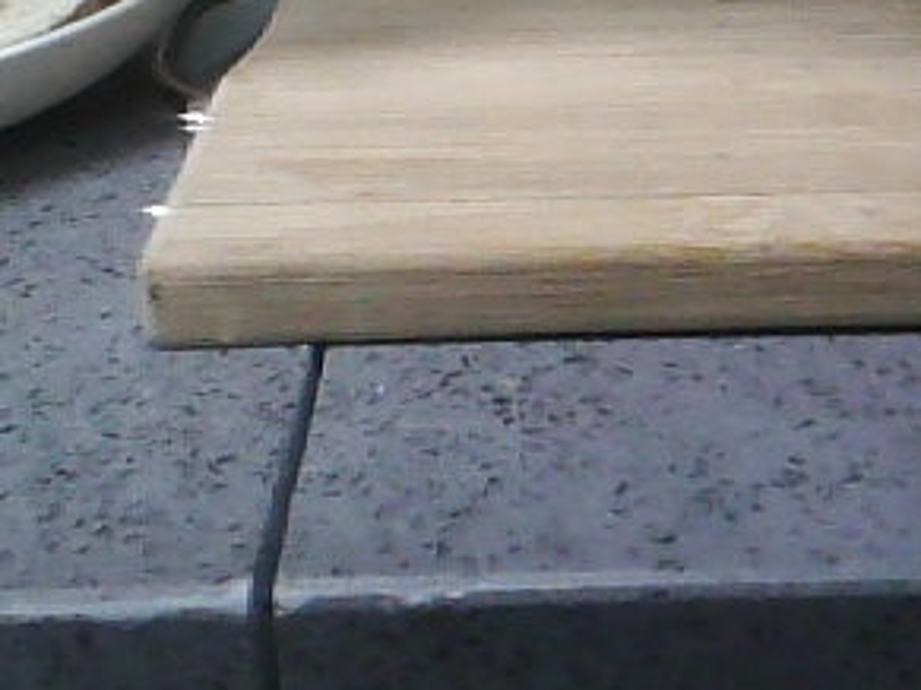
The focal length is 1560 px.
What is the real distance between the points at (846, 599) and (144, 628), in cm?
9.3
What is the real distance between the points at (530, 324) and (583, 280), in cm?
1.2
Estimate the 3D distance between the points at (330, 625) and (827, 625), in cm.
6.6
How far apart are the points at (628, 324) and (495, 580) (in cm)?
6.2
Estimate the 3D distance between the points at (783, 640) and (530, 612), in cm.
3.5
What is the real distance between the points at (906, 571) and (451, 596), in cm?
6.1
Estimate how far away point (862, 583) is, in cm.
20.8
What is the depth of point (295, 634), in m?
0.206
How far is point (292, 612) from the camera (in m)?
0.205
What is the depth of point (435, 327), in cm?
25.7
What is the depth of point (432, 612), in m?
0.206
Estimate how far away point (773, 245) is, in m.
0.256
